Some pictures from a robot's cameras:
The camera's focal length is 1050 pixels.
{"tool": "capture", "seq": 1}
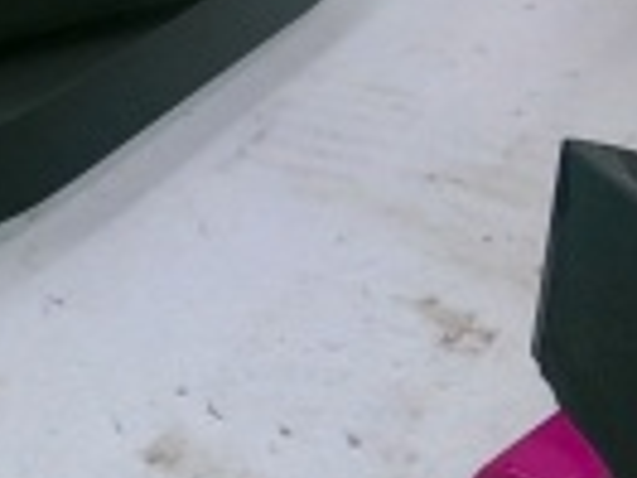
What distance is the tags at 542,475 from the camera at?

20.5cm

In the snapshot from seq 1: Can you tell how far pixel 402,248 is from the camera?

27.7cm

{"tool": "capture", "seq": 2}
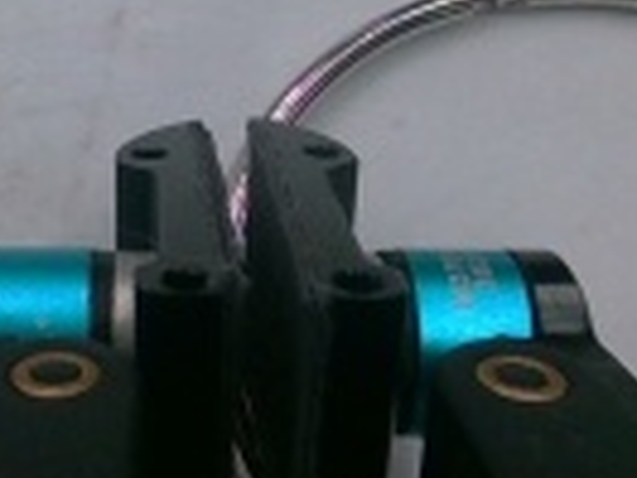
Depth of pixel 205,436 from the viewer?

8.0cm

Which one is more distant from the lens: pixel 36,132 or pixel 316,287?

pixel 36,132

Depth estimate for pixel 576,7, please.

13.1cm

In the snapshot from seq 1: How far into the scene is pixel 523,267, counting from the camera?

27.1cm

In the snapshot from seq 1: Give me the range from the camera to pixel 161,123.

33.1cm

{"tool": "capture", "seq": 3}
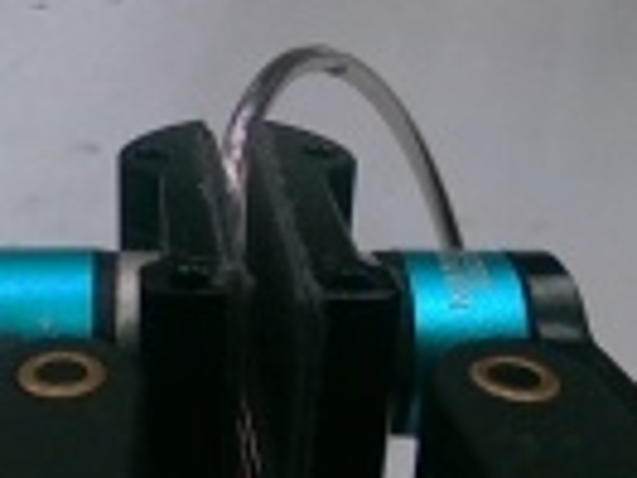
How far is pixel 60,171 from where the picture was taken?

22.2cm

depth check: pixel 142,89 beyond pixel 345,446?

yes

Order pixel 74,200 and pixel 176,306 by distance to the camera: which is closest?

pixel 176,306

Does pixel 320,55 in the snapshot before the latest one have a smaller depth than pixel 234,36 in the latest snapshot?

yes

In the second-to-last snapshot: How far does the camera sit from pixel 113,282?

8.0cm

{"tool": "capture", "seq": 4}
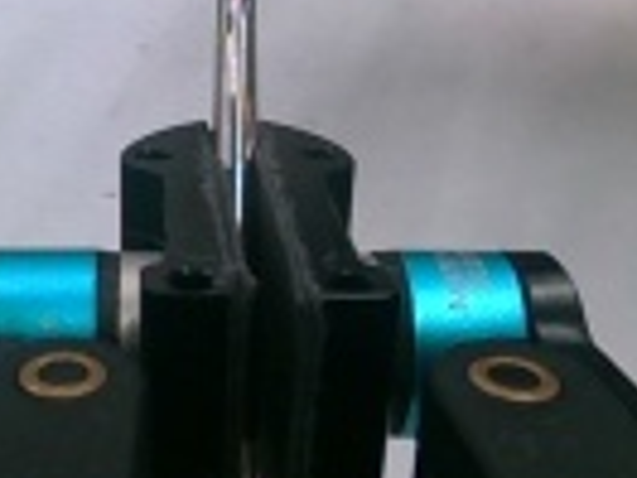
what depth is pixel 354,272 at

8.3cm

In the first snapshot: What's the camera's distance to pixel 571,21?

39.0cm

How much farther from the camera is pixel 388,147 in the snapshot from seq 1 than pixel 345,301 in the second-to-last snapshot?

24.2cm

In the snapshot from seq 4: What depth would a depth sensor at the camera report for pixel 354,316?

8.1cm

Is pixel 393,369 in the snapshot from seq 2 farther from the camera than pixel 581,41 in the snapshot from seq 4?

no

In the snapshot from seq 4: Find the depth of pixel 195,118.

36.0cm

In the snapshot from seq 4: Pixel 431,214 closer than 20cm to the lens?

no

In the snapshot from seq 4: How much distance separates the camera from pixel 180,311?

7.9cm

